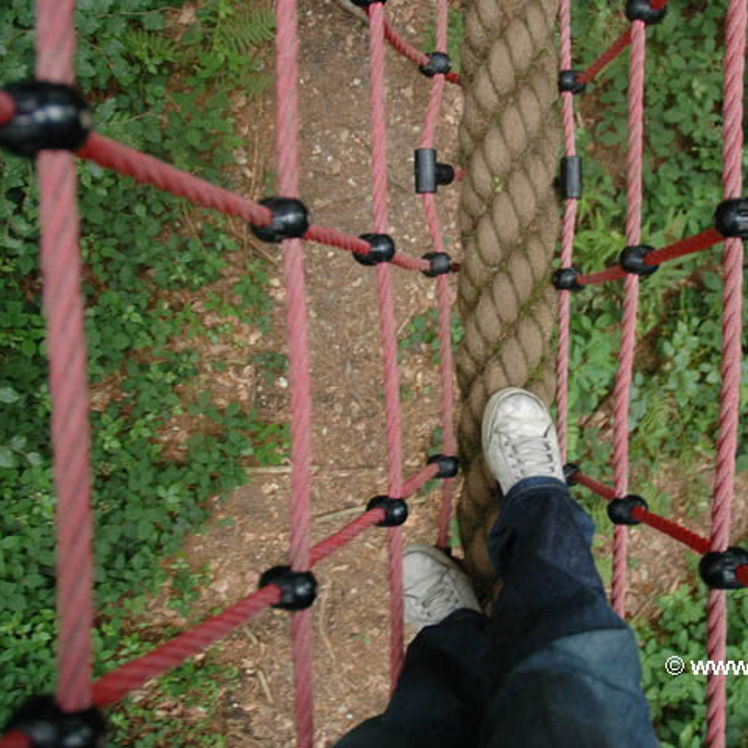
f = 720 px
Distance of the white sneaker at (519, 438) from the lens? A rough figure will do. Approximately 1065mm
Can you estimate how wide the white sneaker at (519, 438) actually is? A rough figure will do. Approximately 110mm
